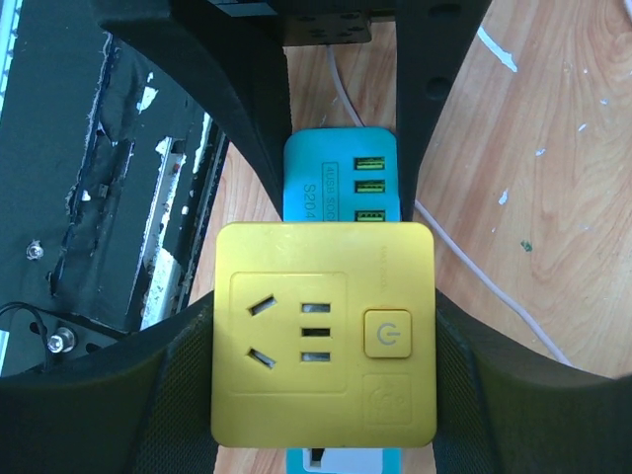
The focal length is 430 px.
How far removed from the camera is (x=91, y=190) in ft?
0.777

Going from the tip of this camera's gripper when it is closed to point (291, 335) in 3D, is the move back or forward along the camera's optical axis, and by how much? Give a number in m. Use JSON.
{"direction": "back", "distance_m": 0.040}

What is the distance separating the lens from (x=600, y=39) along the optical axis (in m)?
0.179

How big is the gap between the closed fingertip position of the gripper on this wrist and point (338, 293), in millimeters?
40

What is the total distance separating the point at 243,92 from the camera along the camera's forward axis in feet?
0.453

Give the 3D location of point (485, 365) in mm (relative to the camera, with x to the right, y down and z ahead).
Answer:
(30, 23, 74)

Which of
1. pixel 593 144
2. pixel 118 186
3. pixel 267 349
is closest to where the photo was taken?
pixel 267 349

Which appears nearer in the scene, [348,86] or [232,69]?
[232,69]

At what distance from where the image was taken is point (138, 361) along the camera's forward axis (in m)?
0.080

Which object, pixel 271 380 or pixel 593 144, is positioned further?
pixel 593 144

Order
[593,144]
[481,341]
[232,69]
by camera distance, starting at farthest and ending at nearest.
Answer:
1. [593,144]
2. [232,69]
3. [481,341]

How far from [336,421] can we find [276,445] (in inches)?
0.63

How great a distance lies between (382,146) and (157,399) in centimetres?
12.3

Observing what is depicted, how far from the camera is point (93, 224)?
24.0 cm

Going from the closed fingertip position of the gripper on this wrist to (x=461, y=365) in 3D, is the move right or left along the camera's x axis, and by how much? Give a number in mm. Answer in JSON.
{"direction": "right", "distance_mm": 26}

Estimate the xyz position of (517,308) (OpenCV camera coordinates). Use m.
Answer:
(0.097, 0.034, 0.196)

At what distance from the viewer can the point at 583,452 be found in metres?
0.048

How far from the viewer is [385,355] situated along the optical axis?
0.345 ft

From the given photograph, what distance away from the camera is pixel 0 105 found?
0.797 ft

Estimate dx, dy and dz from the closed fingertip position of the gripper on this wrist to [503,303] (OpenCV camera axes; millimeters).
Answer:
(85, 13, 48)

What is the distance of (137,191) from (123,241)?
0.095 ft

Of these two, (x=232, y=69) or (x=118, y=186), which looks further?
(x=118, y=186)

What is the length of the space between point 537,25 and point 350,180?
0.114m

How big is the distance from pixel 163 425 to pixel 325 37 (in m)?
0.146

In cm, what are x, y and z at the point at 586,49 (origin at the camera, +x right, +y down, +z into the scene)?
(12.1, -8.4, 18.0)

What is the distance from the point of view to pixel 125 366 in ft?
0.253

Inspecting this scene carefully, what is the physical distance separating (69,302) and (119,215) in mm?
58
